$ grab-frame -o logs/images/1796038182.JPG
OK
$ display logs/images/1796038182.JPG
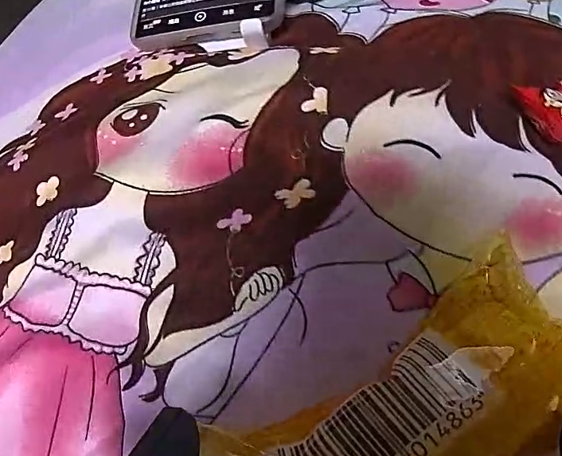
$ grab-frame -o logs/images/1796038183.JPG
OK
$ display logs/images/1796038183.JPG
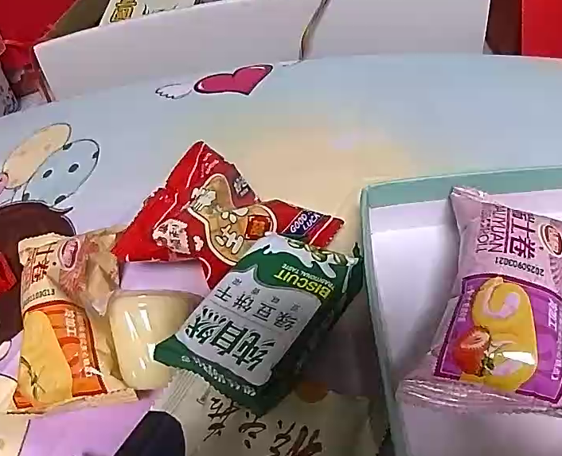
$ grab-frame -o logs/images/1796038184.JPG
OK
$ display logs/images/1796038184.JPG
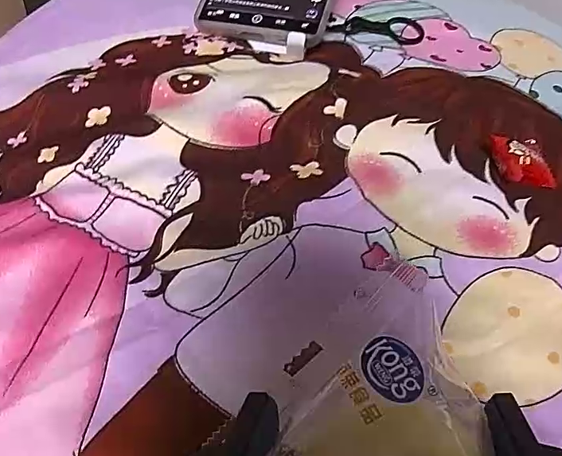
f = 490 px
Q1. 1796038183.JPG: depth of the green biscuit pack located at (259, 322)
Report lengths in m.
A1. 0.17 metres

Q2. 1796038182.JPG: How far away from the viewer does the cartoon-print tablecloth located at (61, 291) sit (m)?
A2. 0.17 metres

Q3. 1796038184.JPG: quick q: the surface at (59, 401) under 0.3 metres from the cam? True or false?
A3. true

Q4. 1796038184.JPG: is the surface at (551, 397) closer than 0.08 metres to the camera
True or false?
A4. false

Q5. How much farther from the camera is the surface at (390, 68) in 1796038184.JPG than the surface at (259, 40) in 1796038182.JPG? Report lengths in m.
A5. 0.05 metres

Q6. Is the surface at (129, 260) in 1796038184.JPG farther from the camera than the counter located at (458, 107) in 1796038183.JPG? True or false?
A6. false

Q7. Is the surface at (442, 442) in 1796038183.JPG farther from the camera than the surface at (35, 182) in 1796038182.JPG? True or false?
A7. false

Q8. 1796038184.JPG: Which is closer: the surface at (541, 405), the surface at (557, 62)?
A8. the surface at (541, 405)

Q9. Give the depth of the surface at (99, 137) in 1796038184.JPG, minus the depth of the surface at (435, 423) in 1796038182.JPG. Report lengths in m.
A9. 0.10 metres

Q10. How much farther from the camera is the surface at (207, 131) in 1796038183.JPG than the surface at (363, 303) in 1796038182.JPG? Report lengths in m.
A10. 0.16 metres

